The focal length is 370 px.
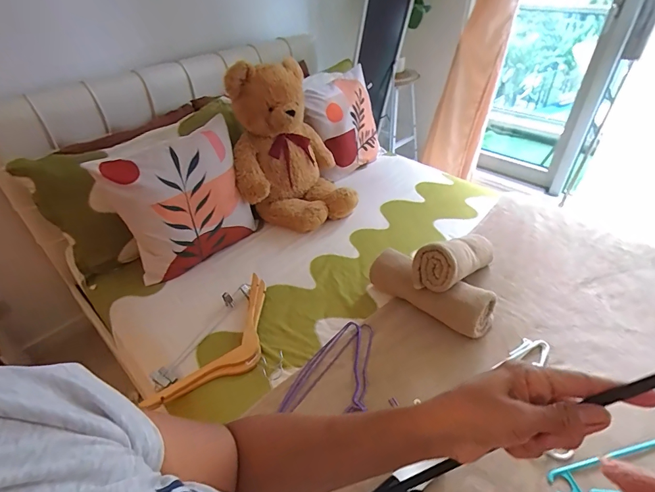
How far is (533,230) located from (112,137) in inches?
55.21

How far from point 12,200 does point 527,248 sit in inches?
65.92

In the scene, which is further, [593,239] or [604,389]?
[593,239]

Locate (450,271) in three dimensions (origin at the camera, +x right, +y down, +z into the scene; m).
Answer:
(0.287, 0.061, 0.856)

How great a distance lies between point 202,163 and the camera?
3.520 feet

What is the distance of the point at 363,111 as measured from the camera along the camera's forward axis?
1.470 m

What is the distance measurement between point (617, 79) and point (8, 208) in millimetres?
2599

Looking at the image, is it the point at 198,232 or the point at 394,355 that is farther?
the point at 198,232

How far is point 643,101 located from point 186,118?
193.8 cm

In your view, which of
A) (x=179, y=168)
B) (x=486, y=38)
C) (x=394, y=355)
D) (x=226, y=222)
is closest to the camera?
(x=394, y=355)

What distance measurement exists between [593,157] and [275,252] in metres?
1.674

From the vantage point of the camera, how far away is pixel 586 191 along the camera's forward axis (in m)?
1.889

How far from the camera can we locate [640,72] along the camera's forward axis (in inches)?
62.56

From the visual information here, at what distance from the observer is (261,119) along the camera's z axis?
45.75 inches

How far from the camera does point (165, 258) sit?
110.4 cm

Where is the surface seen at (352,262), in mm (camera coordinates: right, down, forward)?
(80, 51, 1154)

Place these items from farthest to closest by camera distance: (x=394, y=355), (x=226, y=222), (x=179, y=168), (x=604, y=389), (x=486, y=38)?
(x=486, y=38) > (x=226, y=222) > (x=179, y=168) > (x=394, y=355) > (x=604, y=389)

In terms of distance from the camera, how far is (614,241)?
1154mm

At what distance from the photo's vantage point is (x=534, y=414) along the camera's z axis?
0.252m

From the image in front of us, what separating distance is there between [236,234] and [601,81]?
6.258 ft

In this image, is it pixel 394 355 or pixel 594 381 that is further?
pixel 394 355

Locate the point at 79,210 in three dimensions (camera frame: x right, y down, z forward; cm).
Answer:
(-70.2, -10.0, 104.2)

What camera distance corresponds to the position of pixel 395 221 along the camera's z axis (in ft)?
4.256
